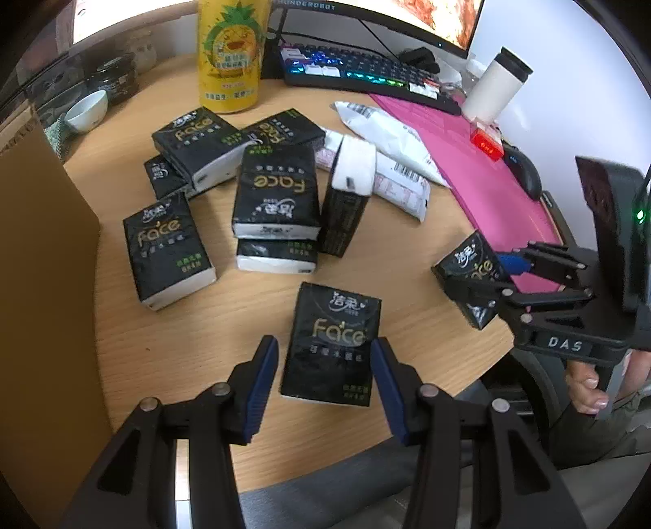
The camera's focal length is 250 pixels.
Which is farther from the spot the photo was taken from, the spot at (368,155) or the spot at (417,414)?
the spot at (368,155)
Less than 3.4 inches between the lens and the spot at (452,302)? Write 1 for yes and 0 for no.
0
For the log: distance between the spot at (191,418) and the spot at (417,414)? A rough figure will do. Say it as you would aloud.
three inches
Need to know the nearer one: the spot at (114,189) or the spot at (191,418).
the spot at (191,418)
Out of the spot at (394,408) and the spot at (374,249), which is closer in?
the spot at (394,408)
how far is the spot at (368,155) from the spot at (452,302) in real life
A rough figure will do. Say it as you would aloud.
five inches
